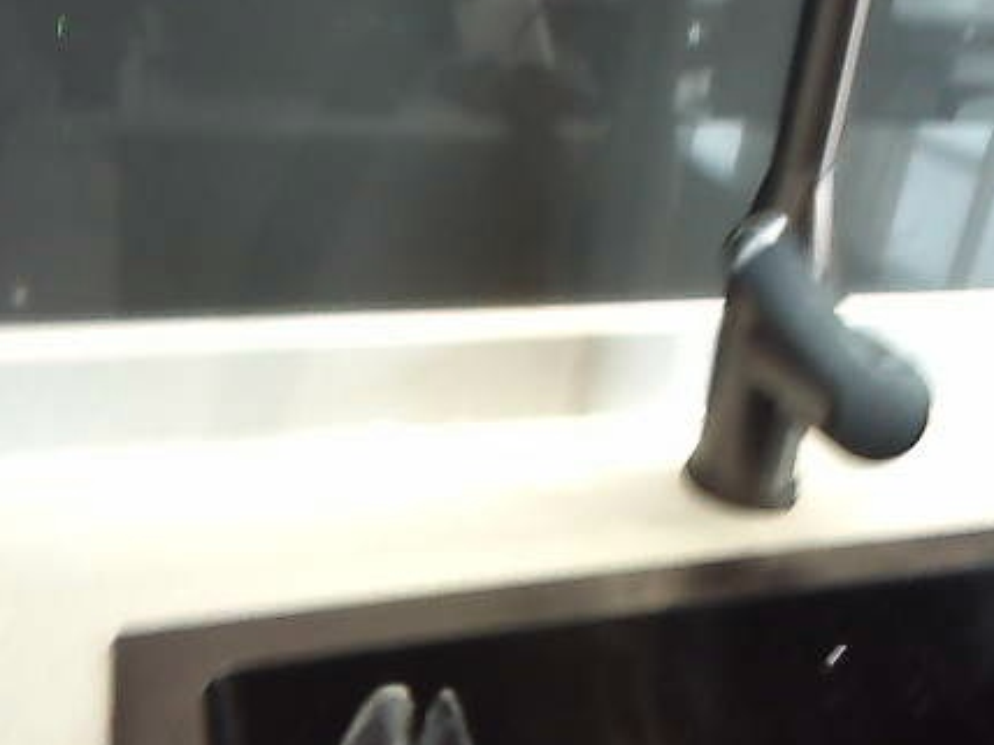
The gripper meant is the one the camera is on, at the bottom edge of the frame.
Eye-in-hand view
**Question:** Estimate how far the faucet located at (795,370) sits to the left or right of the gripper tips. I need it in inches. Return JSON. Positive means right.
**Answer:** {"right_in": 4.0}

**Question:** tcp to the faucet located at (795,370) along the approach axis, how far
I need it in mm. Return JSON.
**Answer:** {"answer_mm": 243}

